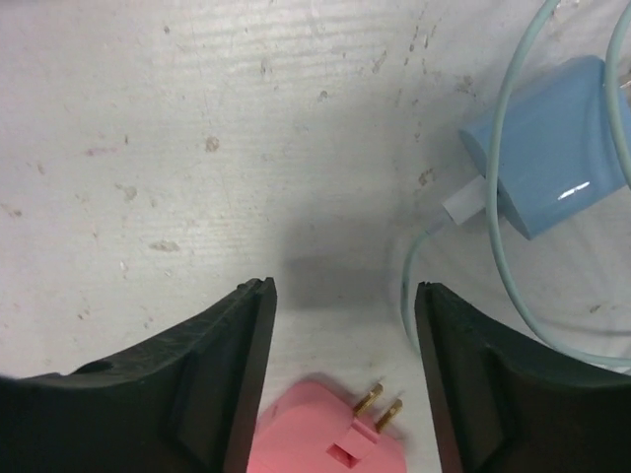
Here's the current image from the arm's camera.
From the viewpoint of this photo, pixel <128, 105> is 15.4 cm away.
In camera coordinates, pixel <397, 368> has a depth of 17.9 cm.
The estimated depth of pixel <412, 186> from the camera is 15.4 cm.
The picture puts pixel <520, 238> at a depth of 15.7 cm.
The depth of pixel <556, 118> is 11.8 cm.
